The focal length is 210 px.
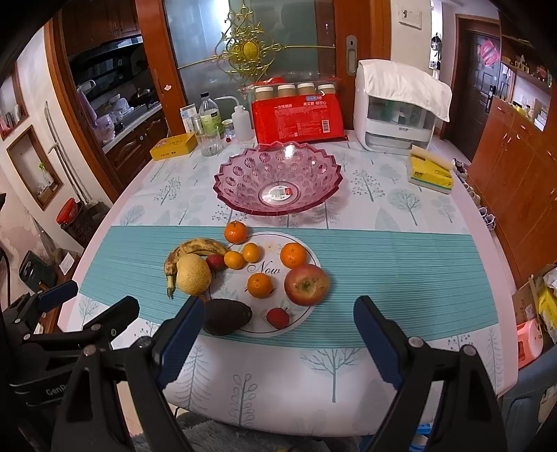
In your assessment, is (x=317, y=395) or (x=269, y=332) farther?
(x=269, y=332)

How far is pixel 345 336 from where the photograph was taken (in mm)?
290

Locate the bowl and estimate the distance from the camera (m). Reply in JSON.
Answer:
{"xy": [279, 177], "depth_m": 0.530}

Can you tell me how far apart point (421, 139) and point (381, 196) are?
290mm

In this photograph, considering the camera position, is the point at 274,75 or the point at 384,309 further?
the point at 274,75

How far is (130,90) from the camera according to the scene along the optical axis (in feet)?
4.592

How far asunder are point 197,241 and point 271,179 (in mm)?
249

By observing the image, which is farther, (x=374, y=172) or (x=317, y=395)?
(x=374, y=172)

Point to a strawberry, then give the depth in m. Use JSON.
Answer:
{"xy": [277, 317], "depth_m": 0.293}

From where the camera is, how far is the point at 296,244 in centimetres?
36.3

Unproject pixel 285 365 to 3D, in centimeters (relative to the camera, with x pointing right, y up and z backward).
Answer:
(1.0, -18.5, -27.2)

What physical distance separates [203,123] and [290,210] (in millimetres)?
569

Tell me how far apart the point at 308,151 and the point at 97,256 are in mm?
645

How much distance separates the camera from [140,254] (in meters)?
0.423

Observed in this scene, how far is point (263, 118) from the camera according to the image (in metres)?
0.563

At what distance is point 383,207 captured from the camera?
0.445m

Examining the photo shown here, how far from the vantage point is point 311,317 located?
315mm

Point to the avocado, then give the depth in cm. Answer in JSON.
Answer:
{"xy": [226, 316], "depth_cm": 28.1}

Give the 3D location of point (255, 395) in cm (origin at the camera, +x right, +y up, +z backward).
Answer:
(-3.4, -22.6, -24.5)

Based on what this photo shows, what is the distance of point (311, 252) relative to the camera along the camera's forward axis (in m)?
0.391
